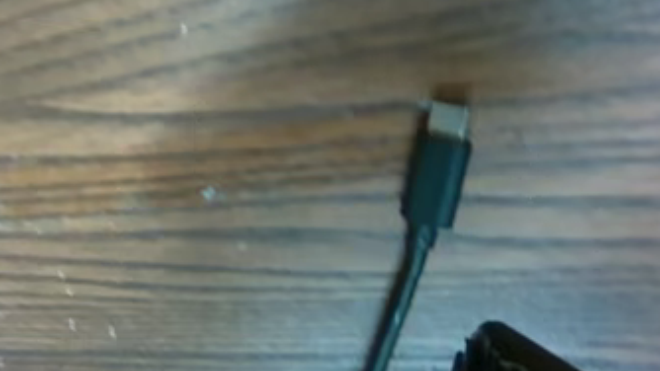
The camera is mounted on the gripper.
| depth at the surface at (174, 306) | 17.3 centimetres |
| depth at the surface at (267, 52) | 14.9 centimetres |
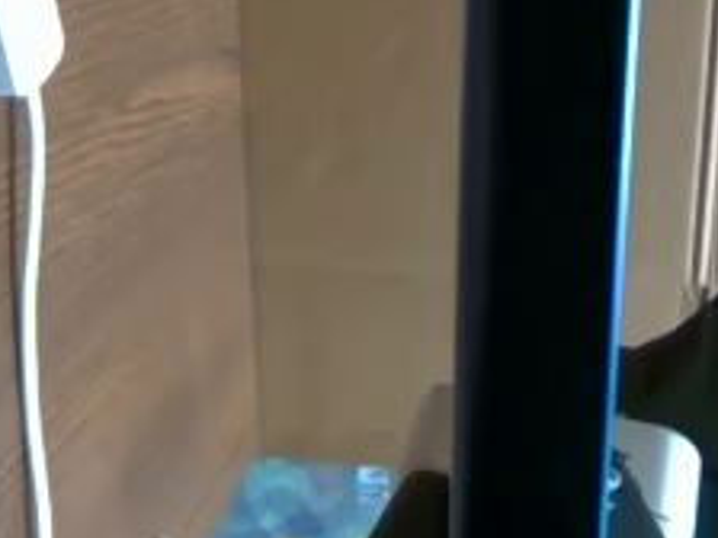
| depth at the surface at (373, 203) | 101.2 centimetres |
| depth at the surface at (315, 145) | 100.3 centimetres |
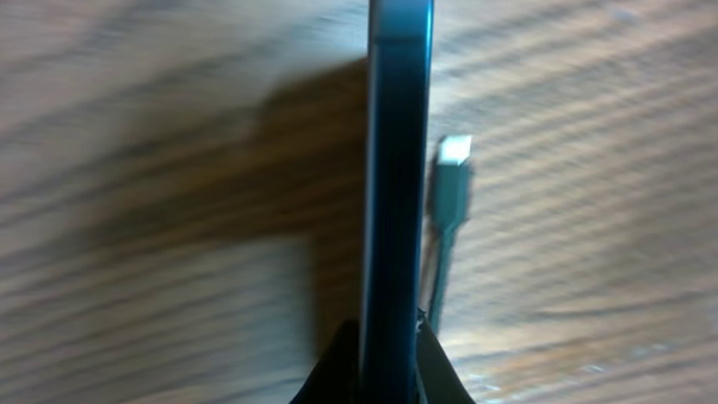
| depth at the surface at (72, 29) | 10.4 centimetres |
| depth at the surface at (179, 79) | 11.0 centimetres |
